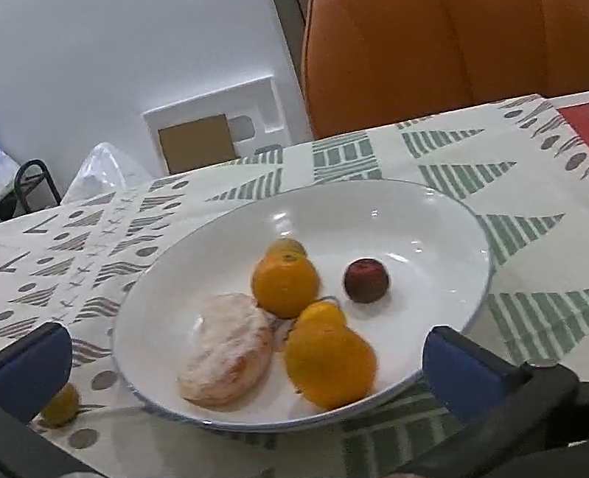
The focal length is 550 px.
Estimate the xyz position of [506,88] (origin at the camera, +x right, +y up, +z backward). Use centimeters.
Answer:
(31.1, 21.2, -73.5)

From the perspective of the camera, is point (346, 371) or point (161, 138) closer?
point (346, 371)

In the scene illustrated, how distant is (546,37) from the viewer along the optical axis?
689 mm

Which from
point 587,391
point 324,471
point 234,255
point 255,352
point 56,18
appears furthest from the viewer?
point 56,18

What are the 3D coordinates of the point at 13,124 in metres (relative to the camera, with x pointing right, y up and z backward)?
(-1.056, 0.425, -1.853)

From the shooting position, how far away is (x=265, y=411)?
257 millimetres

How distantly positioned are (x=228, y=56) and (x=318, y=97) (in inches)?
43.93

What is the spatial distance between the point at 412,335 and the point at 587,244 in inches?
4.66

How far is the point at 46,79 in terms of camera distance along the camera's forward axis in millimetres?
1757

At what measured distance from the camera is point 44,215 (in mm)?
607

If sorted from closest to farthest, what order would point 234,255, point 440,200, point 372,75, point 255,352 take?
point 255,352, point 440,200, point 234,255, point 372,75

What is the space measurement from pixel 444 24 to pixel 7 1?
1598 millimetres

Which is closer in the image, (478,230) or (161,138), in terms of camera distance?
(478,230)

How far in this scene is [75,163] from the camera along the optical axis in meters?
1.92

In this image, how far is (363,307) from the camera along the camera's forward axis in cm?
30.4

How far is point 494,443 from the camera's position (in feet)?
0.23

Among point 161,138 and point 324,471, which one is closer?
point 324,471

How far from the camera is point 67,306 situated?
395mm

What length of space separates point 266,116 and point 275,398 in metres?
1.58

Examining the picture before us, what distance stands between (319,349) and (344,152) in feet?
1.01

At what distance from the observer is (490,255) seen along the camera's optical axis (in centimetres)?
25.5

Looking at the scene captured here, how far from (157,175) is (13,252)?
137.7 centimetres

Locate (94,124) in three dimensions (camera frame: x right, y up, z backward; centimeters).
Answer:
(-70.7, 40.3, -183.7)
